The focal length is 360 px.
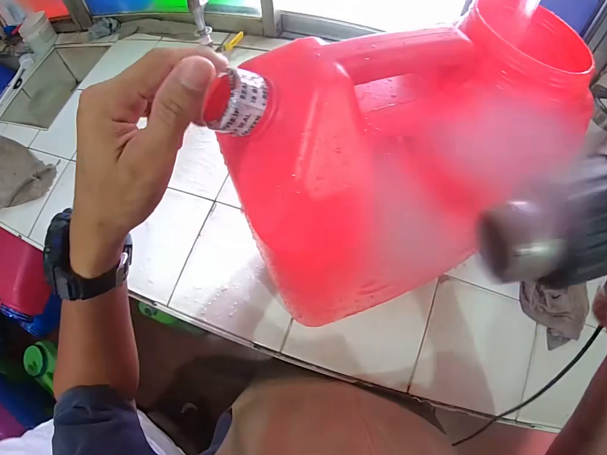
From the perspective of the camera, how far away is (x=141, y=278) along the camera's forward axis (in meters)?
0.57

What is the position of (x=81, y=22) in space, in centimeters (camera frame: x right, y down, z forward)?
(-73.0, -68.9, 86.8)

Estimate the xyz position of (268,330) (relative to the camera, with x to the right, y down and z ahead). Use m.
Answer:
(-0.054, 0.155, 0.526)

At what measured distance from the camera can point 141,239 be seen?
0.59 metres

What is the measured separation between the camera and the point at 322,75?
187mm

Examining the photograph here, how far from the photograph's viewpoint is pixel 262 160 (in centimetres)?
20.7

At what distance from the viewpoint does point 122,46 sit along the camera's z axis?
0.85m

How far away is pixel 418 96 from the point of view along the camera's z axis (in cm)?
20.9

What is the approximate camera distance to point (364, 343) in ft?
1.69

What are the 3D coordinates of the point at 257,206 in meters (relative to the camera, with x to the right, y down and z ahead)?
(-0.028, -0.013, 0.216)

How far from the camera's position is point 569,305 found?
19.57 inches

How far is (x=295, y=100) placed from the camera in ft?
0.62
